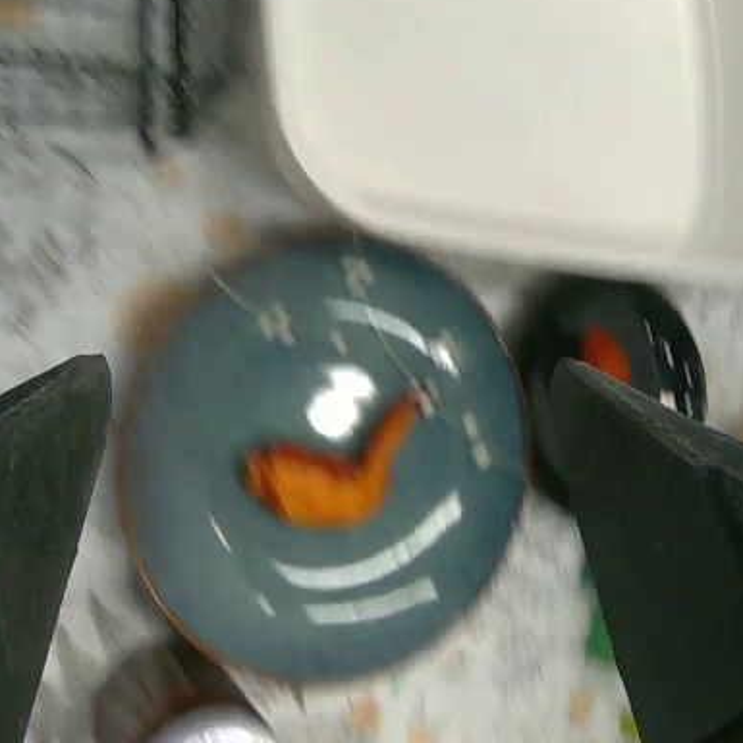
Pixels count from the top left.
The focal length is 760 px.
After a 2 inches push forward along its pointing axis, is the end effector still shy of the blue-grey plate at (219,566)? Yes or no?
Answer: no
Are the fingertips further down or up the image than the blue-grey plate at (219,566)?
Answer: In the image, the fingertips appear further up.
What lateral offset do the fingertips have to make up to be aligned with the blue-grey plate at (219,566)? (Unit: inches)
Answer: Just about 2.1 inches left.
